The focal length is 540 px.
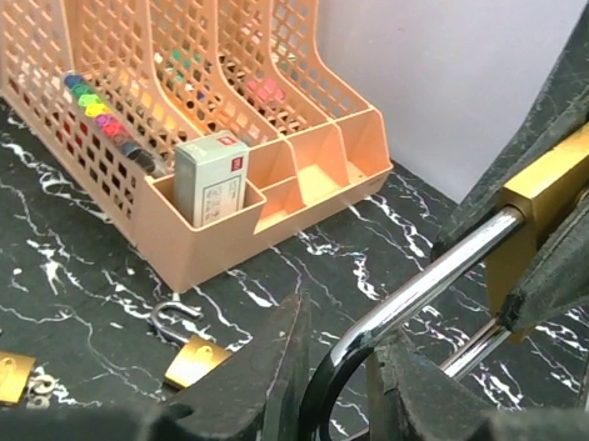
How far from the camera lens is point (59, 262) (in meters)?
0.494

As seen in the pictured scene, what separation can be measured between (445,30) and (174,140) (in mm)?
374

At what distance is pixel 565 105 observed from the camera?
0.439 ft

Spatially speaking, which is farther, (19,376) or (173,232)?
(173,232)

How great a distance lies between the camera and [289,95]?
659 mm

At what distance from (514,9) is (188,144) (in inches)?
17.14

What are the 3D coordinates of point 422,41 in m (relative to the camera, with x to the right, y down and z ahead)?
(0.170, -0.236, 0.712)

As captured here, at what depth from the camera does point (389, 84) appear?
2.508 feet

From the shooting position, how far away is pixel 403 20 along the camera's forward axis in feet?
2.343

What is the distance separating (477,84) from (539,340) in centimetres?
33.6

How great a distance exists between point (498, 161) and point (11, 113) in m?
0.594

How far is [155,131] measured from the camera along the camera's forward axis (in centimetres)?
58.4

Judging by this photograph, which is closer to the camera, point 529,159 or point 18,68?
point 529,159

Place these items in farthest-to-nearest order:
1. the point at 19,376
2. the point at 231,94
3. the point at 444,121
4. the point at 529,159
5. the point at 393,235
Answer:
the point at 444,121 > the point at 393,235 > the point at 231,94 > the point at 19,376 > the point at 529,159

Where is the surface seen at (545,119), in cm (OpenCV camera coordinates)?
(6.5, -2.6, 13.5)

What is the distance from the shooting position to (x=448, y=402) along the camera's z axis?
7.8cm

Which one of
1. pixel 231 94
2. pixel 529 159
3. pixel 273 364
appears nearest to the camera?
pixel 273 364

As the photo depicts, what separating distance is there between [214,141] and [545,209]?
0.370 m

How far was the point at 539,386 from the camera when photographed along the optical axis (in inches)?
22.21

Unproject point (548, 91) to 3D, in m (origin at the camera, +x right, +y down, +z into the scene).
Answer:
(0.067, -0.034, 0.138)

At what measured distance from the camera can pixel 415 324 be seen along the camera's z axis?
0.573 meters

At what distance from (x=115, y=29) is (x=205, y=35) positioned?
0.090 meters

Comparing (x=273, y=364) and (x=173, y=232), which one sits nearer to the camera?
(x=273, y=364)
